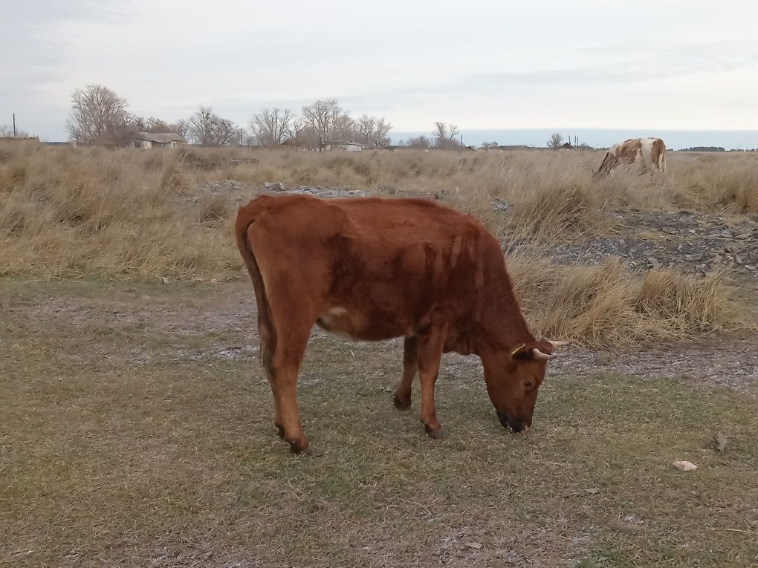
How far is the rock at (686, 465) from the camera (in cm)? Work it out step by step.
Endpoints: (673, 466), (697, 466)
Real span ~ 13.1 cm
Span in pixels = 697 - 673 = 24 px
Focal length ~ 660 px
Depth = focal length * real span / span in pixels = 660 * 13.1 / 24 = 360.2 cm
